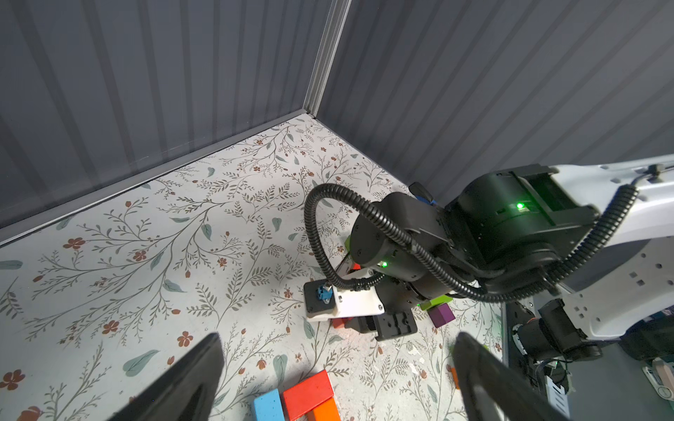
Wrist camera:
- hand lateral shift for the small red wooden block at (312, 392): left: 3 centimeters
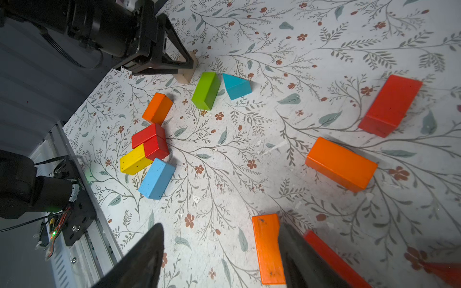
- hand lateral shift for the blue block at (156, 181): left: 11 centimeters
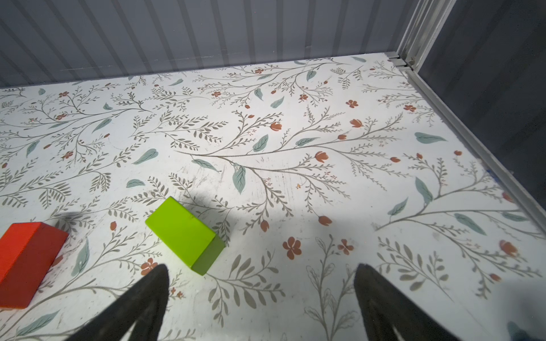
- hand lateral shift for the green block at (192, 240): left: 6 centimeters
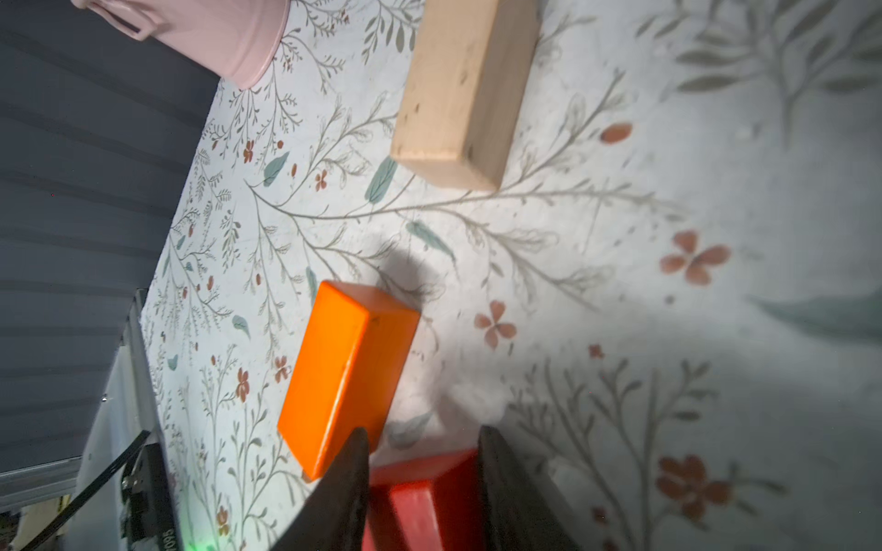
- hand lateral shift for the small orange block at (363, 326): left: 2 centimeters
